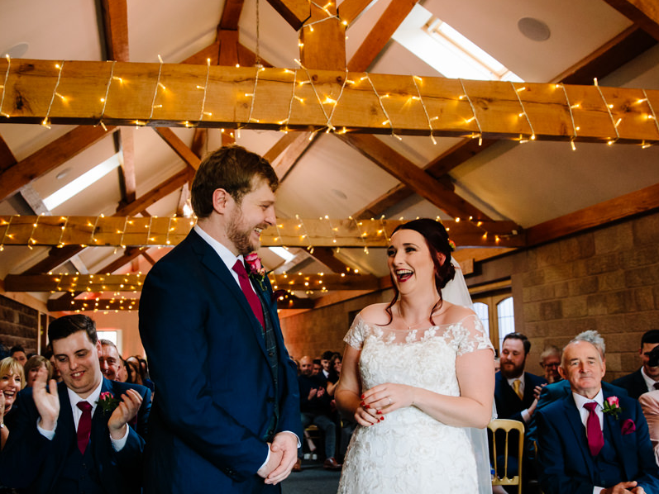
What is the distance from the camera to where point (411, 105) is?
349 centimetres

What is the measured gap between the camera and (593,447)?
263 centimetres

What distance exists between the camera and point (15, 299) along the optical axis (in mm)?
10701

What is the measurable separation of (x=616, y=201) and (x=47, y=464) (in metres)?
5.25

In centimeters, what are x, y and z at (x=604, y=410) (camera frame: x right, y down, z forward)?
(116, 69, 257)

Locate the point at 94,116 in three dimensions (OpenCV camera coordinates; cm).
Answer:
(-117, -65, 313)

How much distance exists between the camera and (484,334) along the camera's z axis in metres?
2.06

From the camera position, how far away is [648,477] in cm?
256

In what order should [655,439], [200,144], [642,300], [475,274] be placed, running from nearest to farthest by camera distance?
[655,439] < [642,300] < [475,274] < [200,144]

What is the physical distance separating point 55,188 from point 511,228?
5689 millimetres

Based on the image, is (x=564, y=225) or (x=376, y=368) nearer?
(x=376, y=368)

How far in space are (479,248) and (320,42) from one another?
5.04 meters

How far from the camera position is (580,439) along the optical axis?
2.64 metres

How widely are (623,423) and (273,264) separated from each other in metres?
13.0

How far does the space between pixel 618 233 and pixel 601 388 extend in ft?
11.4

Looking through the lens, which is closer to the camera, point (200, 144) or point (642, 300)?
point (642, 300)

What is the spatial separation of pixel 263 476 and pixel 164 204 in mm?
12408

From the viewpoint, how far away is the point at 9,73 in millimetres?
3115

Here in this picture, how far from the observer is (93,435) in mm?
2139

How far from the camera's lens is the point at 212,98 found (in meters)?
3.27

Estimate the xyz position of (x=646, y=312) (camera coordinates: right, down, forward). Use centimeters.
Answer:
(281, 59, 544)

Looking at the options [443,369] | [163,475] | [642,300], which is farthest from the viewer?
[642,300]

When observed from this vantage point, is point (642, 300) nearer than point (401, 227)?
No
